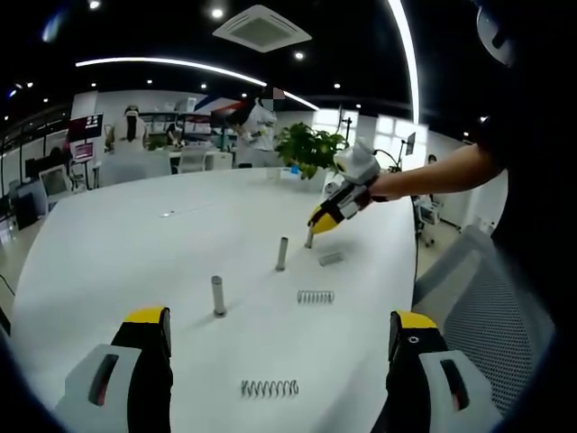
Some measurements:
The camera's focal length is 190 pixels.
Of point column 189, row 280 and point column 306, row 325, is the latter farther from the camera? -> no
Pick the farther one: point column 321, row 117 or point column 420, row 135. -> point column 321, row 117
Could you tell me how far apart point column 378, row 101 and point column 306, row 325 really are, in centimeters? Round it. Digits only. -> 509
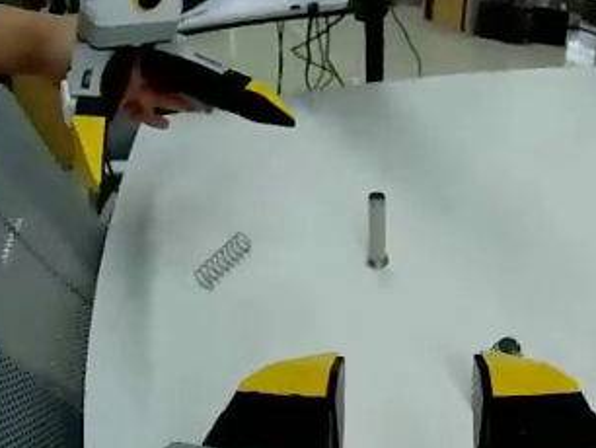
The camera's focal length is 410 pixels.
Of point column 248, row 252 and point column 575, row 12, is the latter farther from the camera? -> yes
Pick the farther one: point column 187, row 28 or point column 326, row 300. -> point column 187, row 28
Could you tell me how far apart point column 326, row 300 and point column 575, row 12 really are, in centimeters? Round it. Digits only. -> 623
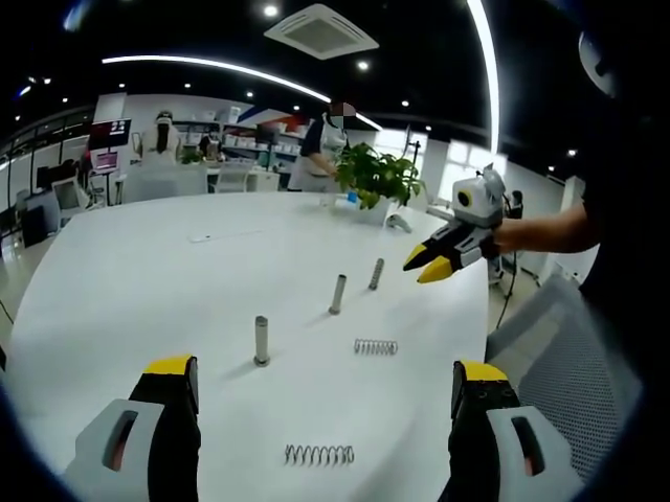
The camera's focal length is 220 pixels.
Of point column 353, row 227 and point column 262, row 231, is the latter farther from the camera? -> no
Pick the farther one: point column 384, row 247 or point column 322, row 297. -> point column 384, row 247
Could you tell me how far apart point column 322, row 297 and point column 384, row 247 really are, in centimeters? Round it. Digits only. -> 36
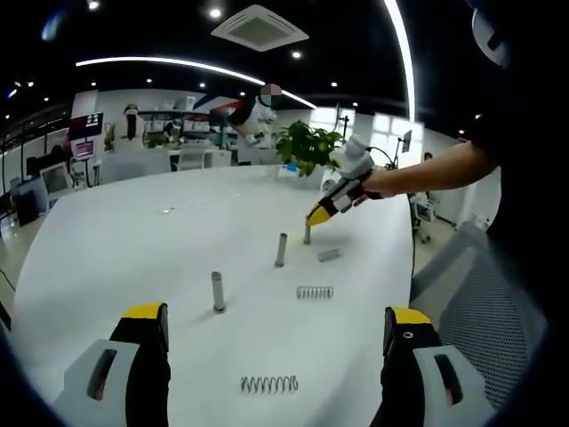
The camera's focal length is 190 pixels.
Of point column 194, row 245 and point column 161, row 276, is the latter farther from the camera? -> no
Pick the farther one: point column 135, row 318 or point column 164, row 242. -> point column 164, row 242
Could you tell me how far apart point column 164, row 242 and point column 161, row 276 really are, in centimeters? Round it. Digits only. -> 10
